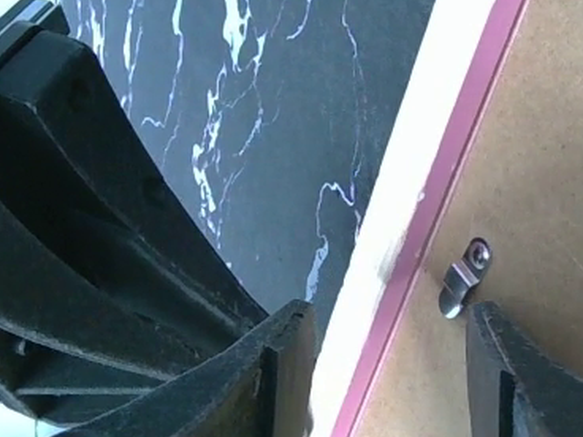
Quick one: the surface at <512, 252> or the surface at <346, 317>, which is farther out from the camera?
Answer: The surface at <346, 317> lies farther out.
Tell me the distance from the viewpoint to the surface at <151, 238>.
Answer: It's roughly 7.1 inches from the lens.
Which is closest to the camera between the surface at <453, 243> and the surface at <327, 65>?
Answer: The surface at <453, 243> is in front.
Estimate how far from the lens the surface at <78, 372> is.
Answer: It's 7.7 inches away.
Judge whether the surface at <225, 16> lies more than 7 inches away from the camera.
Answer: Yes
